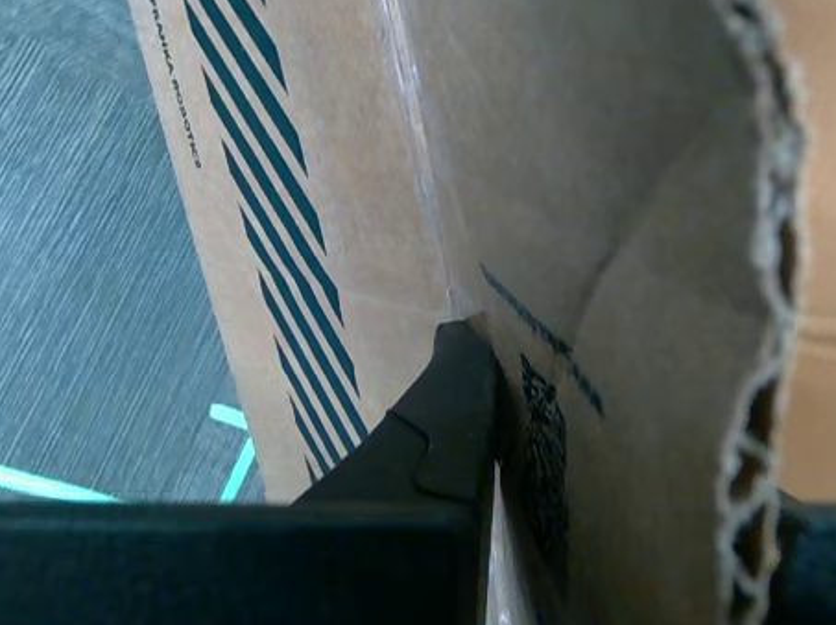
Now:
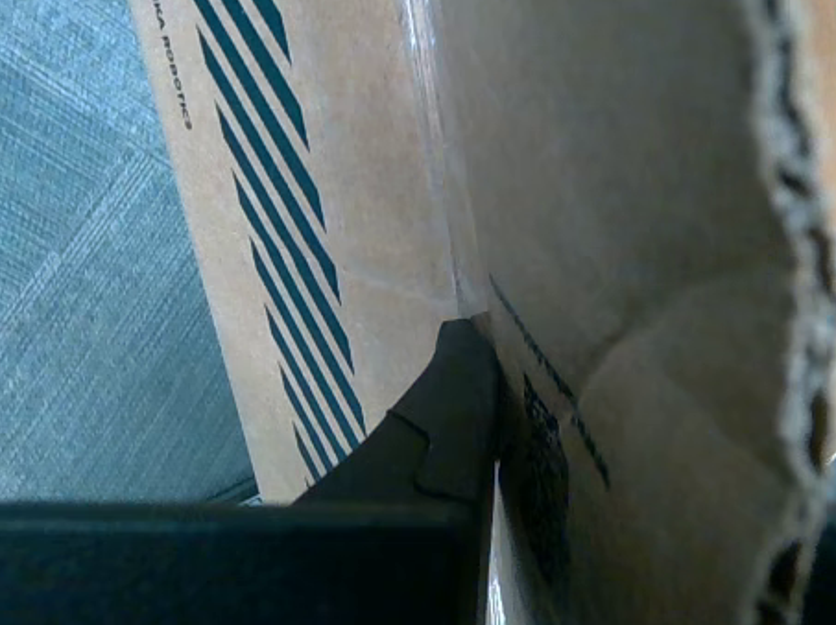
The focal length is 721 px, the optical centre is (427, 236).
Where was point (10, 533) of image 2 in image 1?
on the gripper
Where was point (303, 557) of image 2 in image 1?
on the gripper
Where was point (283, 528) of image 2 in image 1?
on the gripper
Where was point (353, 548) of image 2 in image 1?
on the gripper
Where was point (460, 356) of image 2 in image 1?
on the gripper
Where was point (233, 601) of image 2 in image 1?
on the gripper
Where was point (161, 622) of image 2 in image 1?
on the gripper
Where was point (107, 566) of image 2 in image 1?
on the gripper
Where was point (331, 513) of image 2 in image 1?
on the gripper
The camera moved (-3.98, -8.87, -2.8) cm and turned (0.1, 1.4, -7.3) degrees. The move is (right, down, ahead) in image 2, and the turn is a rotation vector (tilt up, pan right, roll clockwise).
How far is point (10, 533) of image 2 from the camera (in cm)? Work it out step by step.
Same point in image 1: it moves with the camera, so can't triangulate
Estimated depth ≈ 3.2 cm
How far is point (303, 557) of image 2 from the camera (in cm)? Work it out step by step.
Same point in image 1: it moves with the camera, so can't triangulate
Estimated depth ≈ 3.2 cm
